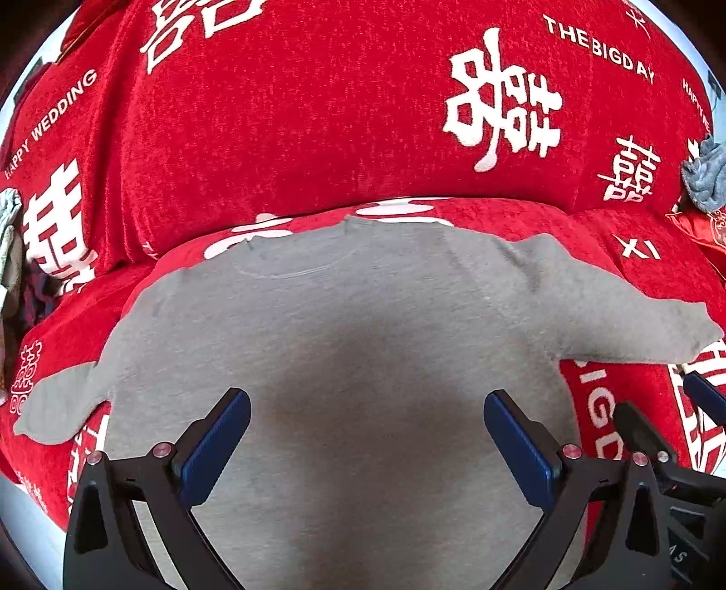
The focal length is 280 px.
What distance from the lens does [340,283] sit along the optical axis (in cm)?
25.5

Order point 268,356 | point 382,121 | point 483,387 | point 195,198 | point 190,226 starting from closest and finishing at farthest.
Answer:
1. point 483,387
2. point 268,356
3. point 382,121
4. point 195,198
5. point 190,226

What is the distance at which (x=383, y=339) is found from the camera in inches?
8.30

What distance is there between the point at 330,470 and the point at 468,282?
18.8 centimetres

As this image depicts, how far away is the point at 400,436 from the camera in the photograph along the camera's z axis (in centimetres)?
16.3

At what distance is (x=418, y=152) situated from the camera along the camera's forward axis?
293mm

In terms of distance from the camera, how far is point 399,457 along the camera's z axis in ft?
0.509

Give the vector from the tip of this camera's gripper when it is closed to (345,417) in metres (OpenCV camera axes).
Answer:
(-0.013, 0.036, 0.045)

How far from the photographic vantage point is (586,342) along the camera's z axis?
0.598 ft

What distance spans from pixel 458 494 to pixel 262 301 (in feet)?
0.745

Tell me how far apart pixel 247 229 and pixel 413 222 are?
23.4 cm

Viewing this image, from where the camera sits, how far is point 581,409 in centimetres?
15.5

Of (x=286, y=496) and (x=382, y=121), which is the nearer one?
(x=286, y=496)

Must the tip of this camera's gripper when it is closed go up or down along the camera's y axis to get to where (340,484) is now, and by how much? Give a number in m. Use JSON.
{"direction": "down", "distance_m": 0.072}

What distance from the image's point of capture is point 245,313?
0.802 ft

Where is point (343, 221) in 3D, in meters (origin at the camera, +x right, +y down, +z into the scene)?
(-0.026, -0.104, 0.322)

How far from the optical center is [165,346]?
0.226 meters

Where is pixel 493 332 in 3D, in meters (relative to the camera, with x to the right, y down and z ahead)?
(0.100, 0.018, 0.201)

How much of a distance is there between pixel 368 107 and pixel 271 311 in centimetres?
24.3

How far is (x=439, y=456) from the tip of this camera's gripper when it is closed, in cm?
7.6

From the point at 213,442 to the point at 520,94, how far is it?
1.416ft

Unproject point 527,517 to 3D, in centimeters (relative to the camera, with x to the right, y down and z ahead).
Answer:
(10.0, 12.9, 11.6)

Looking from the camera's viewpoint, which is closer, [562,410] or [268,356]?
[562,410]

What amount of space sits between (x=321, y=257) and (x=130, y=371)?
240 mm

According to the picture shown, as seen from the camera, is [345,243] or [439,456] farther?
[345,243]

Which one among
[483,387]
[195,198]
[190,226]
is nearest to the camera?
[483,387]

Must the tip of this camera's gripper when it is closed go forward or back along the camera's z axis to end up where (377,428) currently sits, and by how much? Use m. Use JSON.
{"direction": "forward", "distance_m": 0.038}
